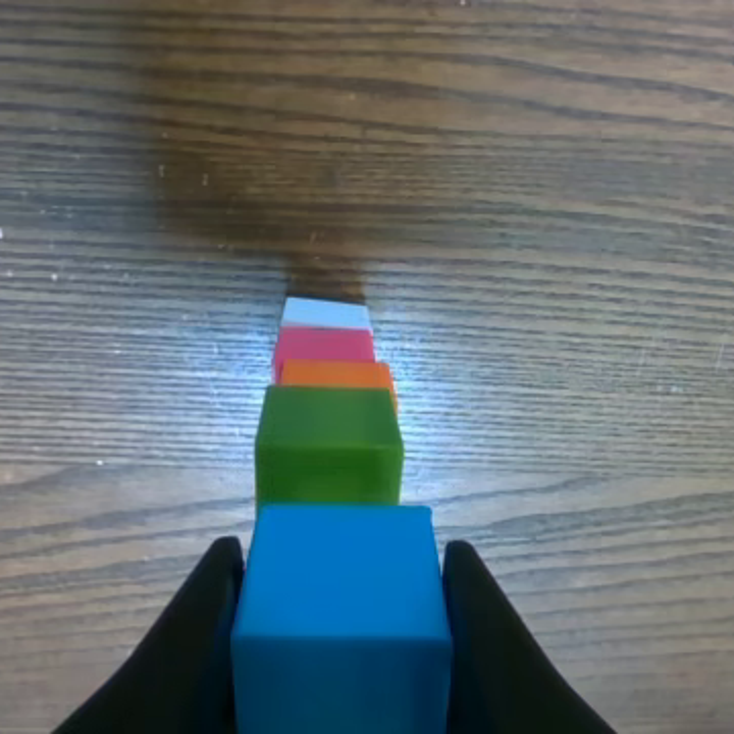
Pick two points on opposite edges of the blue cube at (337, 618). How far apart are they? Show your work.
True size ~ 2.5 cm
Opposite edges: (237, 618), (445, 618)
Size in the image = 445 - 237 = 208 px
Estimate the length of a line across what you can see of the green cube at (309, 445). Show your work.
True size ~ 2.8 cm
Opposite edges: (255, 445), (402, 445)
Size in the image = 402 - 255 = 147 px
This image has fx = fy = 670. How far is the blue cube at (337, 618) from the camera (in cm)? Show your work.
Depth = focal length * true size / size in the image = 670 * 2.5 / 208 = 8.1 cm
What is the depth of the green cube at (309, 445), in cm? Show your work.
Depth = focal length * true size / size in the image = 670 * 2.8 / 147 = 12.8 cm
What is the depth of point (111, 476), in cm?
23.1
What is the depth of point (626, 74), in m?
0.191
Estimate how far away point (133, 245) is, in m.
0.205
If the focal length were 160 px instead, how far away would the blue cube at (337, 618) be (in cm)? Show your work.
Depth = focal length * true size / size in the image = 160 * 2.5 / 208 = 1.9 cm
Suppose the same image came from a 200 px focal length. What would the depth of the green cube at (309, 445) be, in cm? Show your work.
Depth = focal length * true size / size in the image = 200 * 2.8 / 147 = 3.8 cm
